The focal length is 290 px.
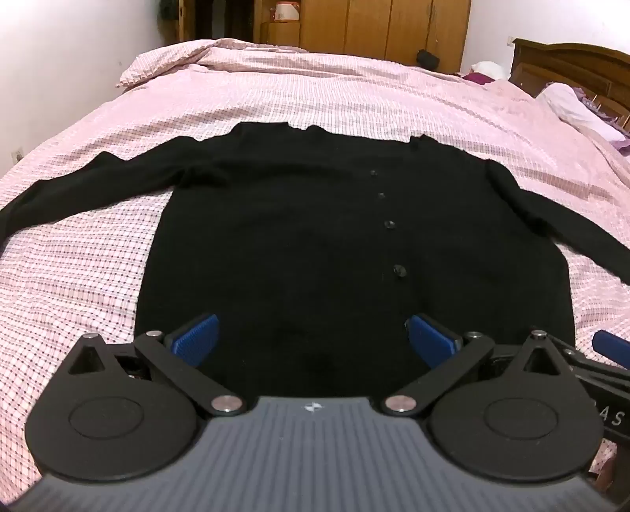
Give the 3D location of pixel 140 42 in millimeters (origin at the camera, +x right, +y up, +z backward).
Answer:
(-1715, 2046, -2000)

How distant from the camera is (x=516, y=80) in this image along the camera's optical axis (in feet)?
4.919

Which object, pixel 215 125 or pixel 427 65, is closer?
pixel 215 125

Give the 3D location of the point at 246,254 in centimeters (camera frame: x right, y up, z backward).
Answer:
(-5.7, -0.3, -24.2)

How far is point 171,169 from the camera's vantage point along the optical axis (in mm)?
316

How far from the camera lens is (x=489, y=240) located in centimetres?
27.6

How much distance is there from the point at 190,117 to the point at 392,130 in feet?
1.222

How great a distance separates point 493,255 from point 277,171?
0.257 metres

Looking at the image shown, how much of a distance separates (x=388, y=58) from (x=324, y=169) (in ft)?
9.772

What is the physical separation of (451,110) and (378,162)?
55.9 centimetres

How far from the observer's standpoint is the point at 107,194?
0.283 m

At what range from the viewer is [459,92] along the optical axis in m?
1.039

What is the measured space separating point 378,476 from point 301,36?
10.928 feet

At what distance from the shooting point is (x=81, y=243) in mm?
234

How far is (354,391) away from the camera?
0.536 ft

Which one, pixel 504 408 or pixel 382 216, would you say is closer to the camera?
pixel 504 408

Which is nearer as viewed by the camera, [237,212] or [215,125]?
[237,212]

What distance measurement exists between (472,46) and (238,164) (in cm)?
318.7

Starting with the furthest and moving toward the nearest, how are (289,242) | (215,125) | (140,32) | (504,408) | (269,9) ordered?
(269,9) → (140,32) → (215,125) → (289,242) → (504,408)

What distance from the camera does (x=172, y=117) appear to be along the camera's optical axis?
1.491 feet

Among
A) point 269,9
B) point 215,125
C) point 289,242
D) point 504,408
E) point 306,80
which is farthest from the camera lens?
point 269,9

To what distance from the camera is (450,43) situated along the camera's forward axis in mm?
2295

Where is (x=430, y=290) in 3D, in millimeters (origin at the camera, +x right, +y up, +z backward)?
(92, -32, -223)
